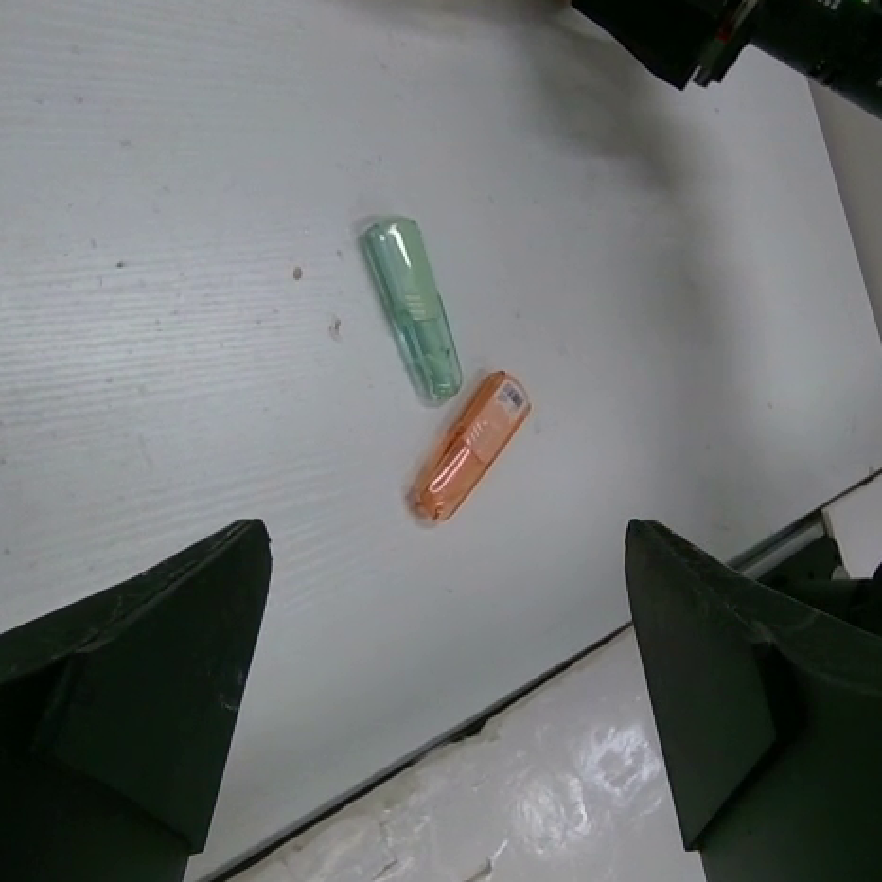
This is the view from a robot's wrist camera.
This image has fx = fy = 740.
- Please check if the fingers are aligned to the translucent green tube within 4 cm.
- no
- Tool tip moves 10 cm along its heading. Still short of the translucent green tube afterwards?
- yes
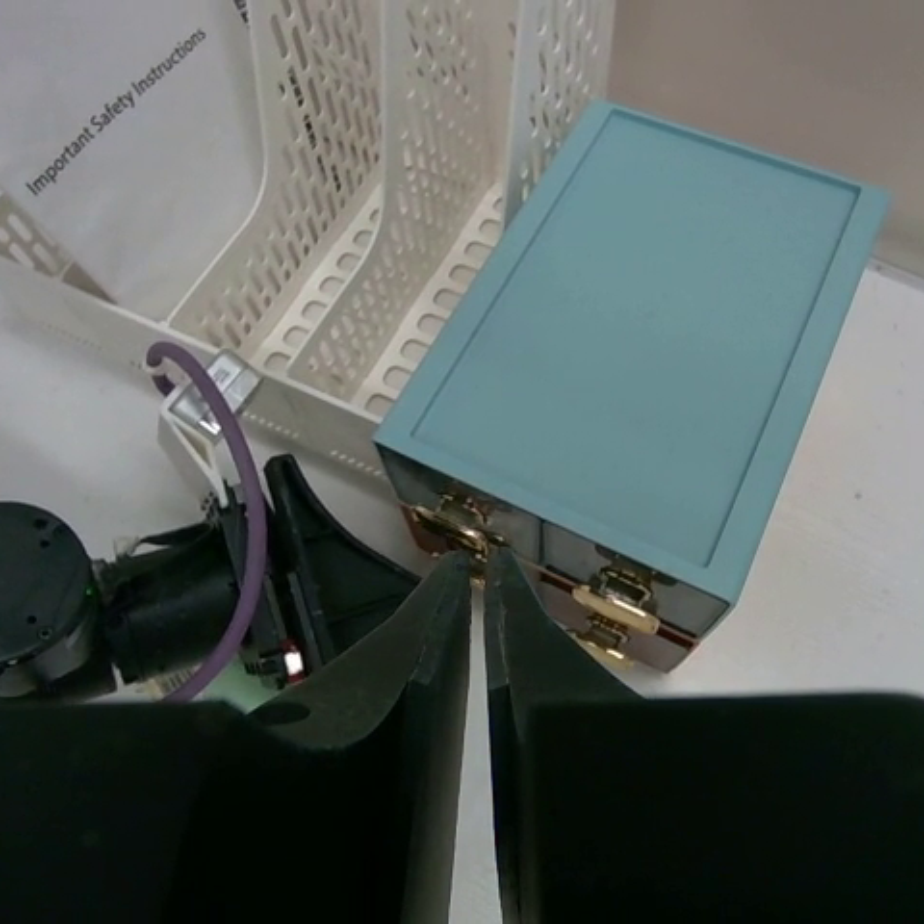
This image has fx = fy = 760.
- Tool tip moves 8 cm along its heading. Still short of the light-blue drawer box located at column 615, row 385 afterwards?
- yes
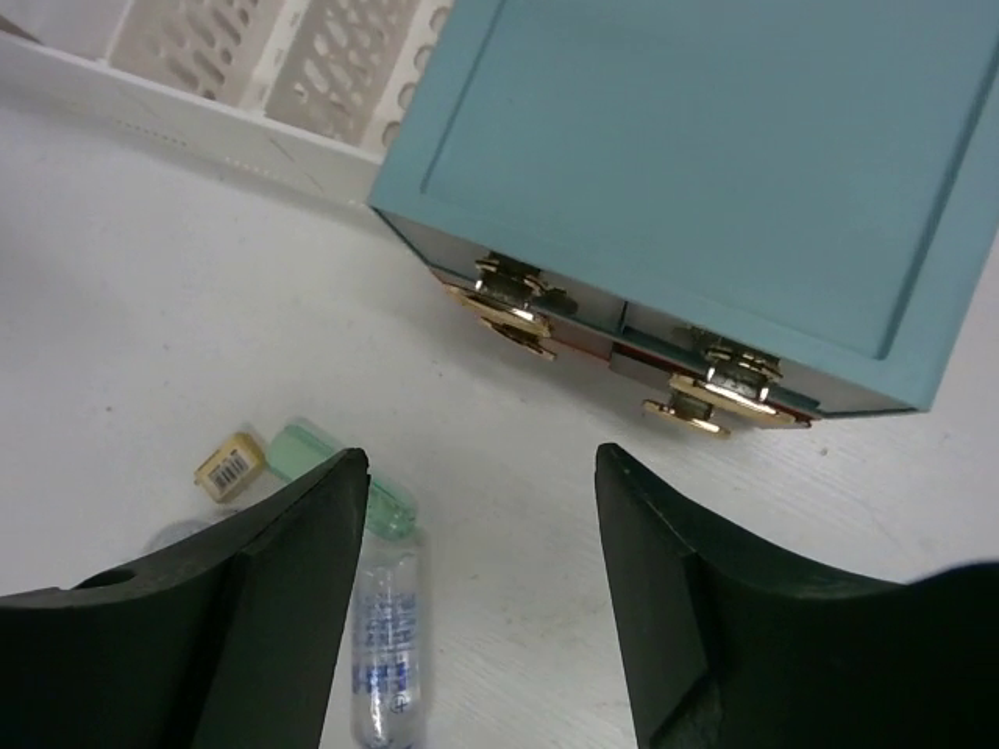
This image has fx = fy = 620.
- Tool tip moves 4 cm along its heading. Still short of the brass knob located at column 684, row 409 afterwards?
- yes
